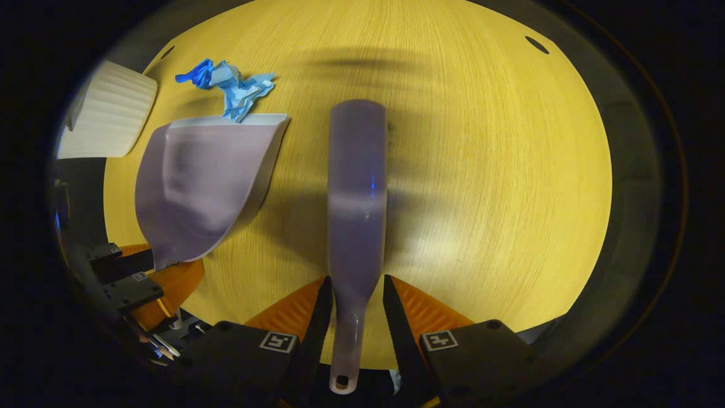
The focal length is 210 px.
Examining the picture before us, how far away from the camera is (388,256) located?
0.173m

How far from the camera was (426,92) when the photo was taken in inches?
5.83

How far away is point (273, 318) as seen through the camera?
8.5 centimetres

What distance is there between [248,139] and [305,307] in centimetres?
16.7

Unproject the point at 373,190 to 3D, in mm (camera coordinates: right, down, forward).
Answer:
(6, -9, 120)

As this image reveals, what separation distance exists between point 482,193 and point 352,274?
0.438ft

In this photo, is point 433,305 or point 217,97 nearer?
point 433,305

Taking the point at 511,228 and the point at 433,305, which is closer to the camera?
the point at 433,305

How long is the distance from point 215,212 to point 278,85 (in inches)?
6.36

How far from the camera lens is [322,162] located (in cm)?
16.3

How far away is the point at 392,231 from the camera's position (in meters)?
0.169

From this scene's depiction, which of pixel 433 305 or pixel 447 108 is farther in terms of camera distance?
pixel 447 108

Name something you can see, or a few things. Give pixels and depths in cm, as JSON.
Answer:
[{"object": "broom", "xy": [356, 184], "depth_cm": 11.8}]

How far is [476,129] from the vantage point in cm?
15.1

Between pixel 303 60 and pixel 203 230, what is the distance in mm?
234

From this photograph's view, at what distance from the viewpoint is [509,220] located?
0.535 feet

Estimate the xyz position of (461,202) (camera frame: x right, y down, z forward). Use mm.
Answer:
(86, -2, 162)

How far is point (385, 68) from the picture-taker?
0.146 metres
